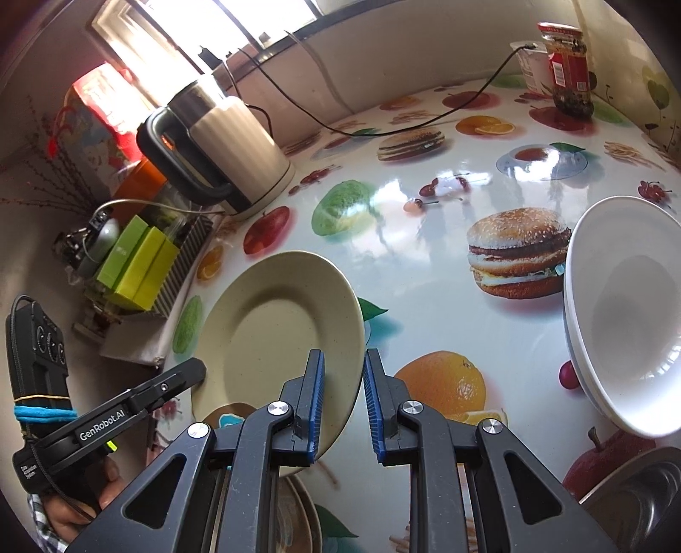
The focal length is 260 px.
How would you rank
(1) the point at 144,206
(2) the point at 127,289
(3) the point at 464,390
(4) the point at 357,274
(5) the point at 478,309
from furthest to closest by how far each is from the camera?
(1) the point at 144,206, (2) the point at 127,289, (4) the point at 357,274, (5) the point at 478,309, (3) the point at 464,390

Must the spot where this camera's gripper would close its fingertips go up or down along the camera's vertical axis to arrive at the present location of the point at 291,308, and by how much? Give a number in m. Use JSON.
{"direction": "up", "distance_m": 0.025}

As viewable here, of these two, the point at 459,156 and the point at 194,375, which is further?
the point at 459,156

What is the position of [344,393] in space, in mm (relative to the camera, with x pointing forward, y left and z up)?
(110, -2, -46)

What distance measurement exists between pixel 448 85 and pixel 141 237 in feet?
2.187

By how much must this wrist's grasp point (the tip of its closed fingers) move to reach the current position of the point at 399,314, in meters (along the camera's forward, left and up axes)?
(0.055, -0.042, 0.018)

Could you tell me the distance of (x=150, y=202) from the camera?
1.391ft

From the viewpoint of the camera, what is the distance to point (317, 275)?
14.9 cm

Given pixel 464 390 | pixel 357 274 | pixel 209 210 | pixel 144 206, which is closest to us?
pixel 464 390

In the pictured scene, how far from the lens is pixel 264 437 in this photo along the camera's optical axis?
0.204 ft

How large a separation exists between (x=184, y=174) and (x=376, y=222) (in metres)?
0.245

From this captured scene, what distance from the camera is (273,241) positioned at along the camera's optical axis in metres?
0.318

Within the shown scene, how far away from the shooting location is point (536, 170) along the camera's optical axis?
0.591 ft

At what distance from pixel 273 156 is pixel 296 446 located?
406mm

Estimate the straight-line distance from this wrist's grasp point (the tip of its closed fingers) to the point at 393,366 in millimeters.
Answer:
53

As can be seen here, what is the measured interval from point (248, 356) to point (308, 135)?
1.654ft

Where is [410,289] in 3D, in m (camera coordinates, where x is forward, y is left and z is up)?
(0.191, -0.052, 0.000)

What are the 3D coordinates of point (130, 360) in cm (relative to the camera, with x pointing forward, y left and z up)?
(42.6, 46.6, -15.8)

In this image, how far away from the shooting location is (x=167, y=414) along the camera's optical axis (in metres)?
0.261

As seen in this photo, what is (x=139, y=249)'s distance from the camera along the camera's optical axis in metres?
0.375

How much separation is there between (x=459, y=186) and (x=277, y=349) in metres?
0.213

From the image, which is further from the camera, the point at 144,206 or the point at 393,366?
the point at 144,206

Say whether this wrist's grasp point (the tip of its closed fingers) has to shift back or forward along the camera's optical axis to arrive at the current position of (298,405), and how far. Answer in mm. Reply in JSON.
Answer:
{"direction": "back", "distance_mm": 48}

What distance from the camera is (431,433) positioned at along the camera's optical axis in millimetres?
63

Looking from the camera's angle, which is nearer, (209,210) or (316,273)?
(316,273)

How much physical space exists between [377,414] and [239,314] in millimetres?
136

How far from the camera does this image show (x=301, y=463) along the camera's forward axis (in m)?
0.063
